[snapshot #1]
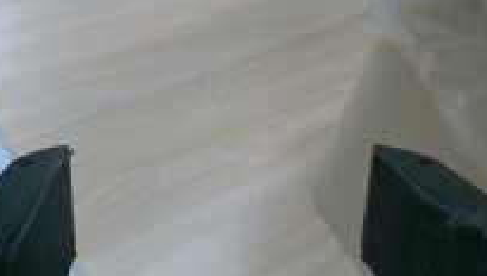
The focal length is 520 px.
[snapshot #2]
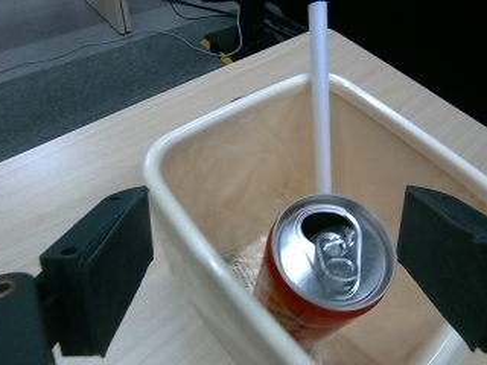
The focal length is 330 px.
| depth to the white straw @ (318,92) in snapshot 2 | 8.1 in |
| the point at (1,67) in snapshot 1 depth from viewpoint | 10.4 in |
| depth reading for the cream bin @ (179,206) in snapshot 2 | 5.8 in |
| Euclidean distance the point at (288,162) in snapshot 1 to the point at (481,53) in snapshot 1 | 5.3 in |
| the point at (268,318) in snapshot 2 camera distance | 4.9 in |
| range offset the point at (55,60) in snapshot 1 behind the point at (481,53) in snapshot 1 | 5.3 in |
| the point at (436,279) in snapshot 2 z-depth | 3.2 in |
